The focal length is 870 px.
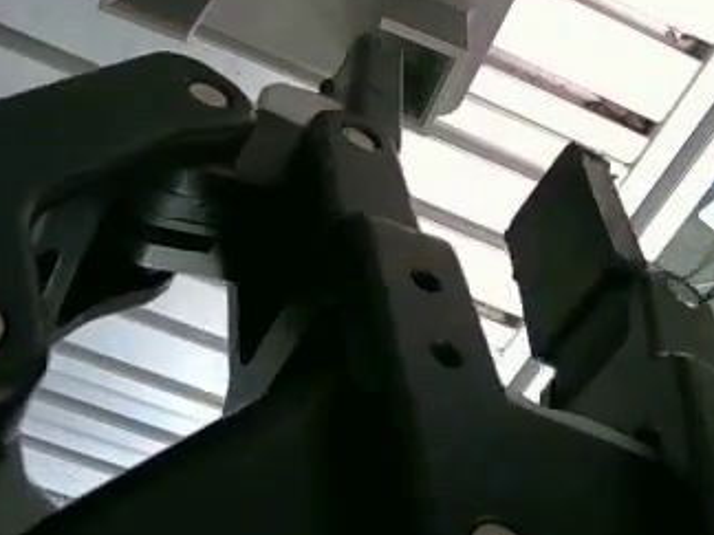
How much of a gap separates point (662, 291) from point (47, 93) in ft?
0.273

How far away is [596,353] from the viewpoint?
121mm

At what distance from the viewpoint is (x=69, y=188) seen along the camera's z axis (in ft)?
0.285

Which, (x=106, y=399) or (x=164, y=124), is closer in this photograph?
(x=164, y=124)

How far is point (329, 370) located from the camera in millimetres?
85

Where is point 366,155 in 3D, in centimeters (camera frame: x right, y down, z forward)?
(0.1, -1.4, 11.1)

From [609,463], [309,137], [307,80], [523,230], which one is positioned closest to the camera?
[609,463]

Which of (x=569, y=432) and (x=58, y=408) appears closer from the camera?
(x=569, y=432)

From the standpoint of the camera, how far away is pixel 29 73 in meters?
0.369

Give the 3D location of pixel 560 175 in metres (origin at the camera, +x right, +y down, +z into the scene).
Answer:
(0.035, -0.016, 0.146)

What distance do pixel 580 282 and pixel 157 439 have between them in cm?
40.6

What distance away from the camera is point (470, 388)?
0.078 metres

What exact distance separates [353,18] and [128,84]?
0.245 metres

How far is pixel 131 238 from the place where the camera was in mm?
107

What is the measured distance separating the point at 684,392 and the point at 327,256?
0.134ft

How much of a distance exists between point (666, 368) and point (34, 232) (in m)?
0.069

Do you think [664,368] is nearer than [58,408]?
Yes

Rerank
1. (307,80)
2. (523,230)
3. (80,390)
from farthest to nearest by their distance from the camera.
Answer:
(80,390)
(307,80)
(523,230)

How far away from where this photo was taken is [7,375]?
67mm

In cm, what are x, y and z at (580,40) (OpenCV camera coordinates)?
(9.0, -9.1, 33.8)

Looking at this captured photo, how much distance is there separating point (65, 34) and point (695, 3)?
25.4 cm

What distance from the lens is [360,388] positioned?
3.14 inches

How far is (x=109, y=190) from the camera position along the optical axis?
0.311 feet
